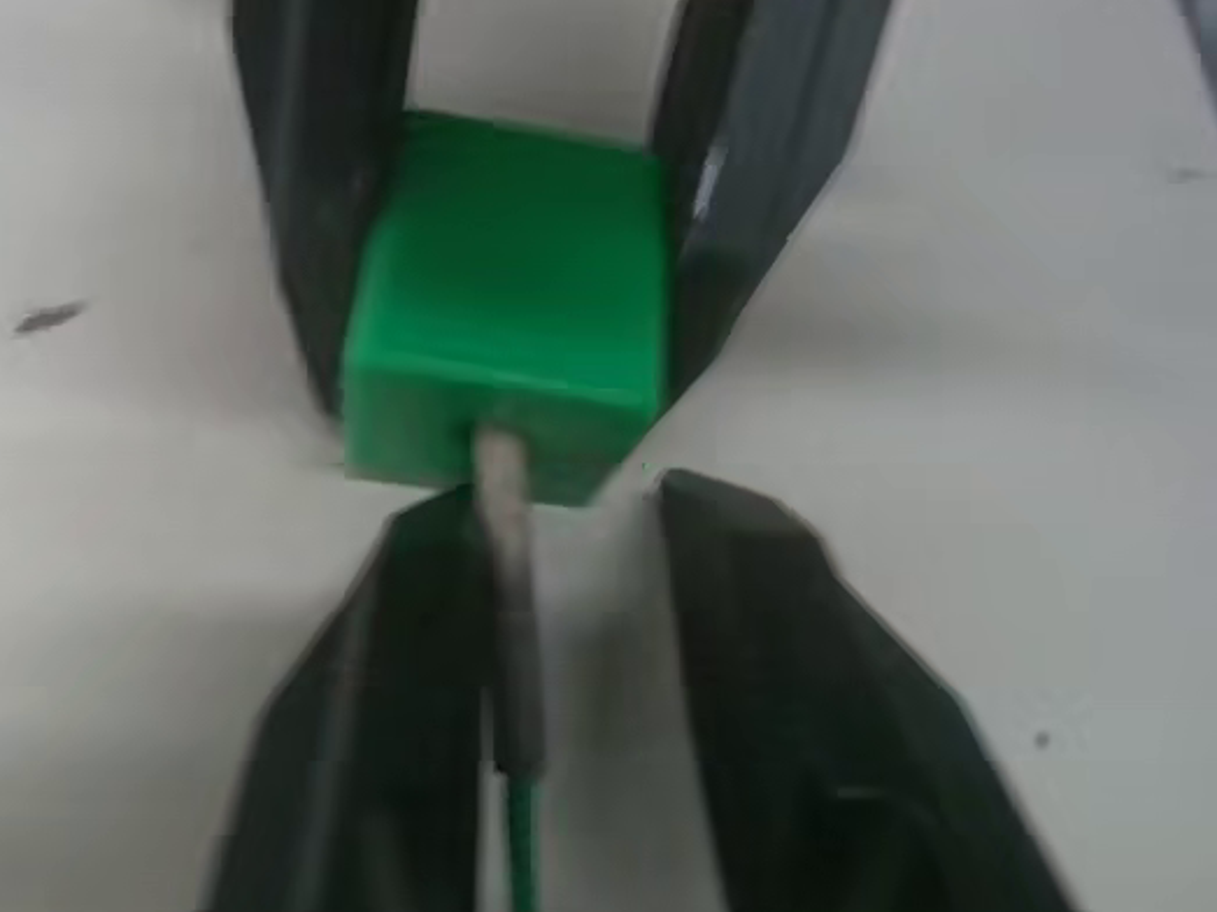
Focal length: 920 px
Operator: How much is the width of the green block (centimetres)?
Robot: 2.8 cm
